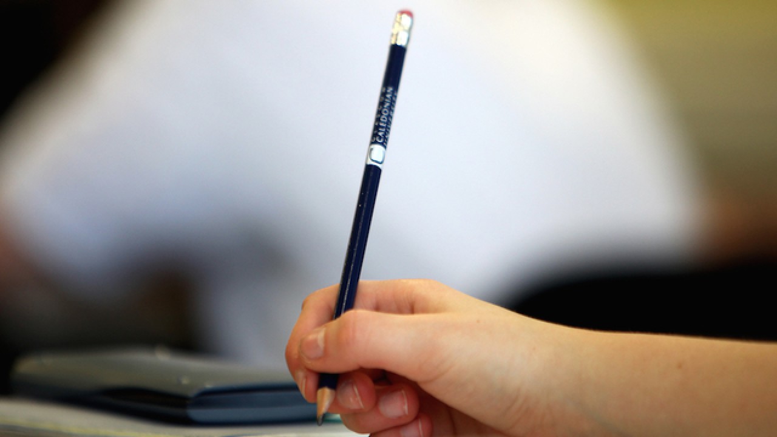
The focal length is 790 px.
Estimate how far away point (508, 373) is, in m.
0.308
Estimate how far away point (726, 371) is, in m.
0.300
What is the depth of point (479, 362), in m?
0.307
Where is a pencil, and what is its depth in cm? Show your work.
Pixel: (369, 190)
Opposite edges: (319, 423), (407, 10)
Size in the image = sqrt((407 - 319)**2 + (423 - 10)**2) = 422 px
Real size ~ 17.8 cm
Distance = focal length * real size / size in the image = 790 * 17.8 / 422 = 33.3 cm
